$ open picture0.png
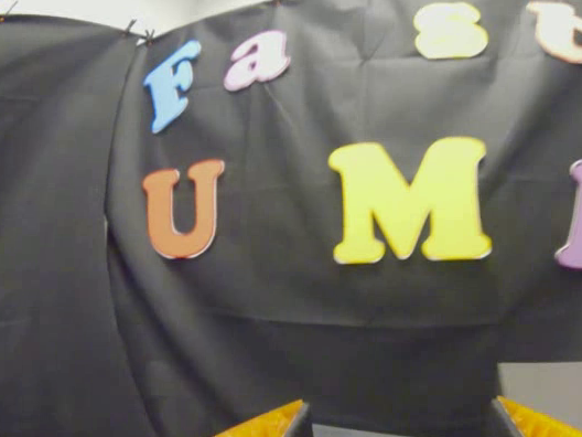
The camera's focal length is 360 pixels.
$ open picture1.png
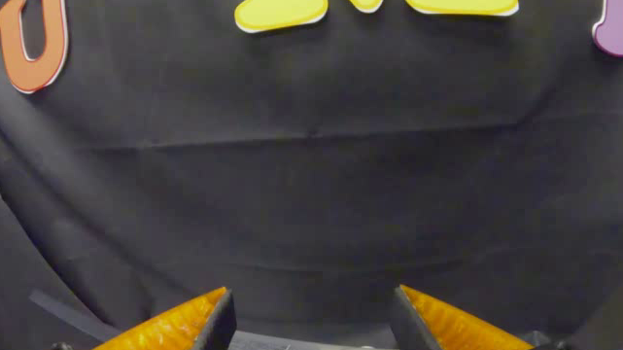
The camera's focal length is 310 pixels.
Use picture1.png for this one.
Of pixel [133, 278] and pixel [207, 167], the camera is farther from pixel [133, 278].
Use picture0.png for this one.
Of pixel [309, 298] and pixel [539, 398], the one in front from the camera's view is pixel [539, 398].
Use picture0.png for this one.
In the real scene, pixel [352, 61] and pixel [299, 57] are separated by seven inches, point to point.
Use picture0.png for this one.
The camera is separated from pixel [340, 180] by thirty-three inches.
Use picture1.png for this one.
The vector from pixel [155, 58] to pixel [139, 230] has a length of seventeen inches.
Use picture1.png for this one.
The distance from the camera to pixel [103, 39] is fifteen inches.
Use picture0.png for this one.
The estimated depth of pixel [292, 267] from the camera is thirty-four inches.
